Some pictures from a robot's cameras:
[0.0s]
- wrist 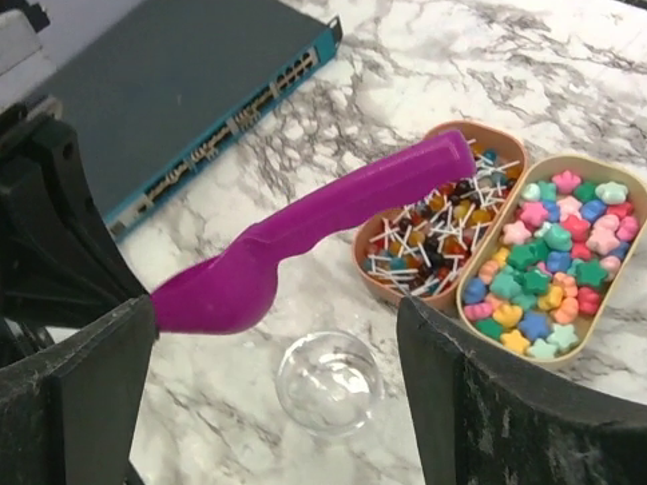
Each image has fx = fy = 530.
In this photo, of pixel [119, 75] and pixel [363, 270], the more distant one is pixel [119, 75].
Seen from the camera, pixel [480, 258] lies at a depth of 45.3 centimeters.
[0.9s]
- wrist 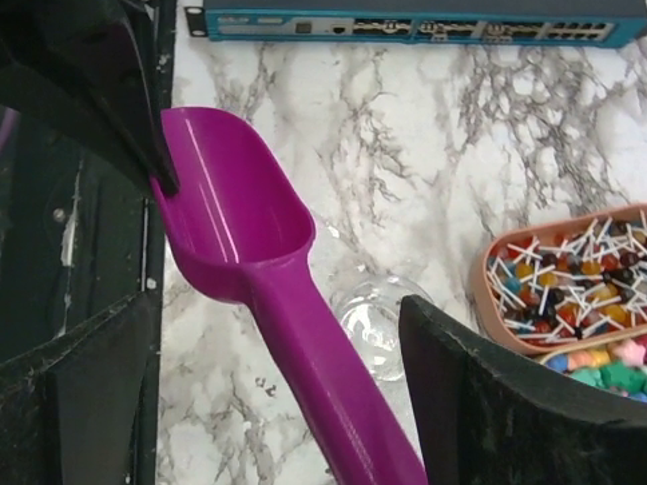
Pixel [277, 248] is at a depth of 22.9 centimeters.
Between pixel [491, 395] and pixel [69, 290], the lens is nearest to pixel [491, 395].
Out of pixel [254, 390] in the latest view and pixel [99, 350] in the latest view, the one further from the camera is pixel [254, 390] in the latest view.
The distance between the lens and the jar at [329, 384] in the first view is 47.0 centimeters.
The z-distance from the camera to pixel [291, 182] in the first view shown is 58.4 centimeters.
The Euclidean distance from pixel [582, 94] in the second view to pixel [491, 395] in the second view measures 55.9 centimeters.
